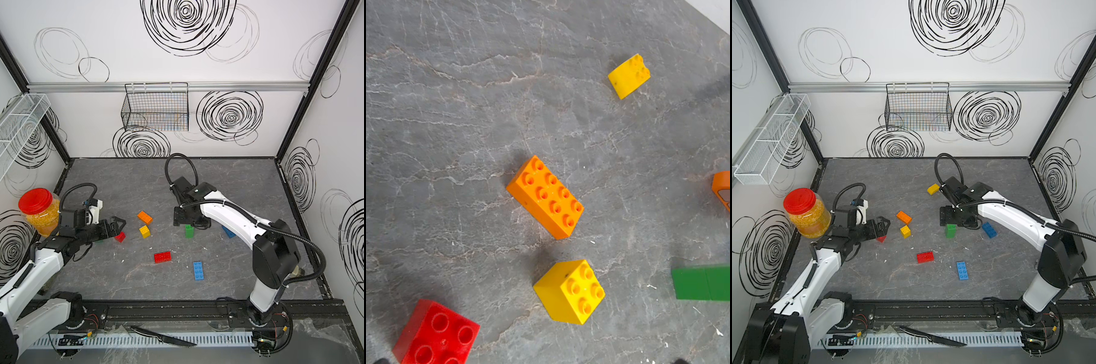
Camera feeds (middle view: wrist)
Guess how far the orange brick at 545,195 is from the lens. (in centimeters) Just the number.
23
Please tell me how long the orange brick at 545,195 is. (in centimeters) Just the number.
6
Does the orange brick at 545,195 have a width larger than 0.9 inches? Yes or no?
Yes
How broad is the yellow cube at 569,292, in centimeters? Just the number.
5
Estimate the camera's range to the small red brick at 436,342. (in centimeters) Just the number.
15
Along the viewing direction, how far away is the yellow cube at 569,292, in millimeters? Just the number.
199
